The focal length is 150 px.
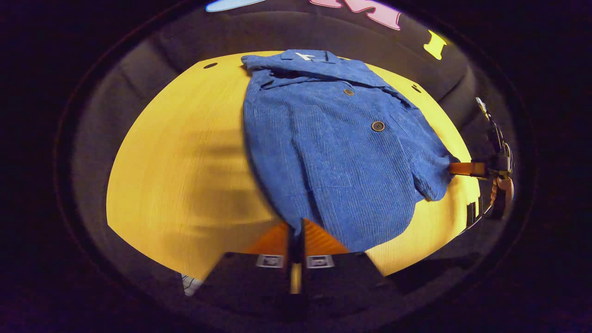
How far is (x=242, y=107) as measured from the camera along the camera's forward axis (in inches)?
8.99

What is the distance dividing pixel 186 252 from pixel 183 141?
0.648 ft

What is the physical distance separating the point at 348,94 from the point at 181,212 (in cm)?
35.8

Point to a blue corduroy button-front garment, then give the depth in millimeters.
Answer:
(333, 143), 192 millimeters

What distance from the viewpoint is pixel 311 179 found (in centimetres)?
16.4

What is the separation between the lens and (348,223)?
0.476ft

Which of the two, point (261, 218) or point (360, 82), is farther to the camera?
point (360, 82)

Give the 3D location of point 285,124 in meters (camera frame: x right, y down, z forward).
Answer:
(-0.014, -0.073, 0.203)

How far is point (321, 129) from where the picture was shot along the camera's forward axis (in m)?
0.198

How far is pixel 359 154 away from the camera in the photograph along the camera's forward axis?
0.186 metres

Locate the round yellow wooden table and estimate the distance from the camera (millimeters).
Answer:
(175, 157), 182 millimeters

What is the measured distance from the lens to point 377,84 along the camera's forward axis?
0.274 m

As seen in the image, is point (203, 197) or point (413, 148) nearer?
point (203, 197)

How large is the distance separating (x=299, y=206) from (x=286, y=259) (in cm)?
8.3

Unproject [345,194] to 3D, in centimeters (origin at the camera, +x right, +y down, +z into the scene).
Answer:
(5.8, 3.3, 16.1)

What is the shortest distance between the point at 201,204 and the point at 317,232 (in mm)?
145

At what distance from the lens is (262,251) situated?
3.30 inches

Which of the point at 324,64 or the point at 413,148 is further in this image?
the point at 324,64

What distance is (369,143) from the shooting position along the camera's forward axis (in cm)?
19.5
